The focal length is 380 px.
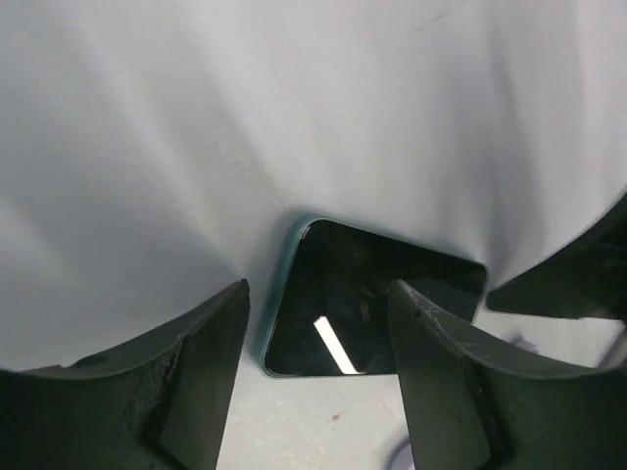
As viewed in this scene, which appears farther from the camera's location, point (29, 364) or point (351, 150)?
point (351, 150)

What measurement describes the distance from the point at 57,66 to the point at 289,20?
0.076 m

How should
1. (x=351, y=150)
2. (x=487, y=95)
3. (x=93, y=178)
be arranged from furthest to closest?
1. (x=487, y=95)
2. (x=351, y=150)
3. (x=93, y=178)

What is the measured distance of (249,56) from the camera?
0.132m

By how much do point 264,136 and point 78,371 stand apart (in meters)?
0.099

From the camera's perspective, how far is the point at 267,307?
0.514 ft

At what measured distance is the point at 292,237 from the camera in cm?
15.6

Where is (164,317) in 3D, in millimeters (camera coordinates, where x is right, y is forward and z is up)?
(-52, 133, -28)

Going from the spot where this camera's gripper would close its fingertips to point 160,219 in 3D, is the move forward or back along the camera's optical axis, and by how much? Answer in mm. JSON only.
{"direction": "back", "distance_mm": 24}

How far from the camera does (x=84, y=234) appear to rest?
11.4 cm

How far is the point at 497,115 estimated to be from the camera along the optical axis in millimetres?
214

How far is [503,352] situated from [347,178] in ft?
0.339

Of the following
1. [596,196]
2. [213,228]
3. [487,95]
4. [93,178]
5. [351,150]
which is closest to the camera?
[93,178]

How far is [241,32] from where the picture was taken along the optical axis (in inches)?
5.06

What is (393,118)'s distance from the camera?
173mm

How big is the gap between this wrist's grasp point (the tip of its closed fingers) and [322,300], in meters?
0.022

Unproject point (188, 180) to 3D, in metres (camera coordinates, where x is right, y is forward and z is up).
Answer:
(-0.042, 0.128, 0.019)

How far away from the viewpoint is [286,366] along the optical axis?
0.536ft

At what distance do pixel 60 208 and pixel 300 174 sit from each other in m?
0.081

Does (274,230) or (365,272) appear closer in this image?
(274,230)

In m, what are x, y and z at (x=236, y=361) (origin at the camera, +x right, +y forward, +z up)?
(-0.028, 0.140, -0.046)

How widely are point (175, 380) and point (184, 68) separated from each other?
0.305 feet

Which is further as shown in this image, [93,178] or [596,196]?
[596,196]

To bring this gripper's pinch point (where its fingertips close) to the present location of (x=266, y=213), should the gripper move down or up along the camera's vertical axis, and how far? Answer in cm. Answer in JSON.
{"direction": "up", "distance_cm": 2.6}

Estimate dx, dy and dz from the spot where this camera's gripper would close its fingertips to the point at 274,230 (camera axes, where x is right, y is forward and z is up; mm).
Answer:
(-14, 1, 20)

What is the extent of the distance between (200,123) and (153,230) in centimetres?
3.8

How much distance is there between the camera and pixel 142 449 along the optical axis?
7.0 cm
